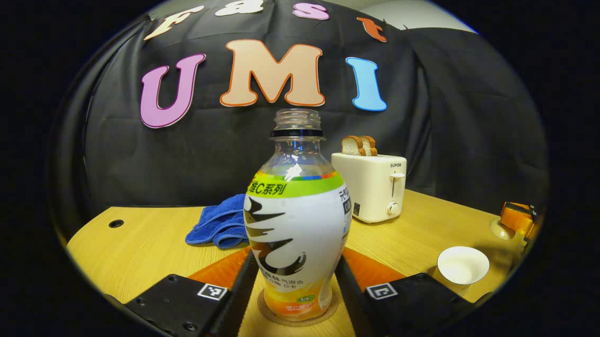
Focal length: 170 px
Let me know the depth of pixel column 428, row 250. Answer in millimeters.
216 mm
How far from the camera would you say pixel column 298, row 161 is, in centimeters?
9.0 cm
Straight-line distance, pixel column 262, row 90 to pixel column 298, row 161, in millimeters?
597 mm
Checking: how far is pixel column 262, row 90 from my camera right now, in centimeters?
56.8 cm
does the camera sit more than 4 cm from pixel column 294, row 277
yes
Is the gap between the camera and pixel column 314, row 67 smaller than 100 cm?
yes
